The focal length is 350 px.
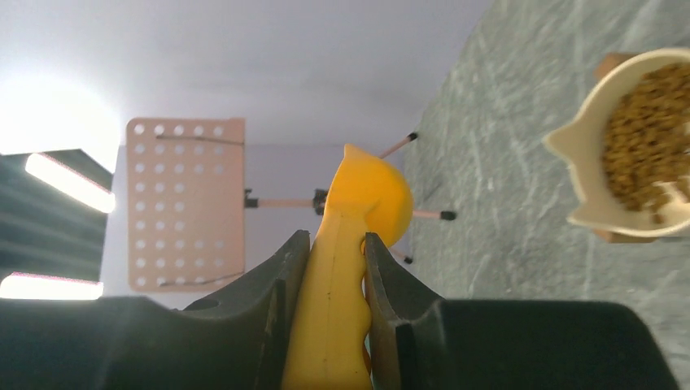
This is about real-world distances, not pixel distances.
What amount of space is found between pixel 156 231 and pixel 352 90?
1.812 ft

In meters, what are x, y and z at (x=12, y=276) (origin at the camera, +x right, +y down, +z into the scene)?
(-2.124, 0.523, 2.192)

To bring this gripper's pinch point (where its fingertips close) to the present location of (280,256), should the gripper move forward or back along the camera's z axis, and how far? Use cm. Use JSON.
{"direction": "back", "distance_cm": 3.9}

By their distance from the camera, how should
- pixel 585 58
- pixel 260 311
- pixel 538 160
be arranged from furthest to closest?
pixel 538 160 → pixel 585 58 → pixel 260 311

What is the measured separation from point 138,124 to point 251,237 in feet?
1.361

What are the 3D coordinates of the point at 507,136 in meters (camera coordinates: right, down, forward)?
(0.227, -0.083, 0.511)

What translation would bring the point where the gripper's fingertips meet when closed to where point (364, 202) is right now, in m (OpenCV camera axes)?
(0.012, -0.014, 0.031)

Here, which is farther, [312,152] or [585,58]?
[312,152]

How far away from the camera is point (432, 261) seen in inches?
32.46

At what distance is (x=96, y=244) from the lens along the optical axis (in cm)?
295.7

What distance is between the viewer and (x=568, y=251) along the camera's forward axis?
1.262 feet

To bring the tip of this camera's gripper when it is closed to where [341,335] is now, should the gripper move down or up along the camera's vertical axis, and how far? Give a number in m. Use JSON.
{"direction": "down", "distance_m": 0.021}

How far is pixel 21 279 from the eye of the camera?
2.232 meters

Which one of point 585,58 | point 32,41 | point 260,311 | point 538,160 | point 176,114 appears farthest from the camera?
point 176,114

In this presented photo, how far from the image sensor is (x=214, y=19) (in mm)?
610

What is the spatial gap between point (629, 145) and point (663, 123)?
25 millimetres

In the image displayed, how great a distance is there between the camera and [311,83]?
2.612 ft

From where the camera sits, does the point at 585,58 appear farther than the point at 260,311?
Yes

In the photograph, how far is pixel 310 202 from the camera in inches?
33.81

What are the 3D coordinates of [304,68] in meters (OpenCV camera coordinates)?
(-0.099, -0.265, 0.747)

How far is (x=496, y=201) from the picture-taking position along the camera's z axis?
0.537m

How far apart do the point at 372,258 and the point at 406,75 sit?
72.6 cm

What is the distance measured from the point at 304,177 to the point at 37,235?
2398mm

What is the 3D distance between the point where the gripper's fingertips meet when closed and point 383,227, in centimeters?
4.1

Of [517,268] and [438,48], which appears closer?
[517,268]

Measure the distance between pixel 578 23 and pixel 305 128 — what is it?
742 mm

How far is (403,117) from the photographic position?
0.941 meters
